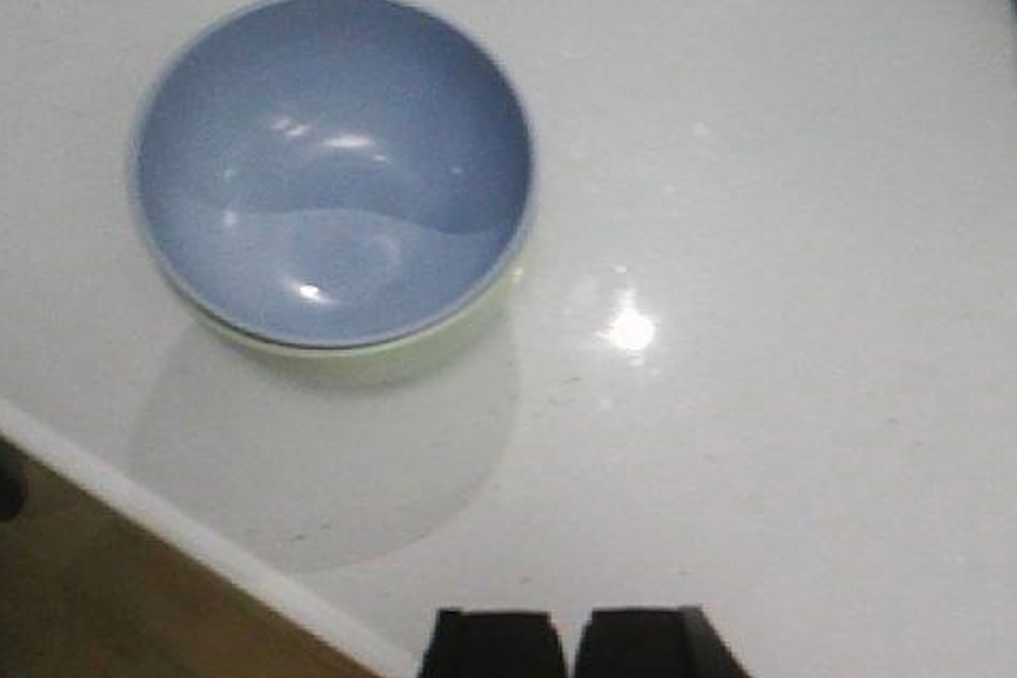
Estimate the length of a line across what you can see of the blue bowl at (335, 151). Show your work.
Physical size ≈ 13.3 cm
Edge pixels: (135, 188), (530, 152)
Size in the image = sqrt((530 - 135)^2 + (188 - 152)^2) = 397 px
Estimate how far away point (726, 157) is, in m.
0.46
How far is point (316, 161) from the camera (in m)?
0.42
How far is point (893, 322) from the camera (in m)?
0.41
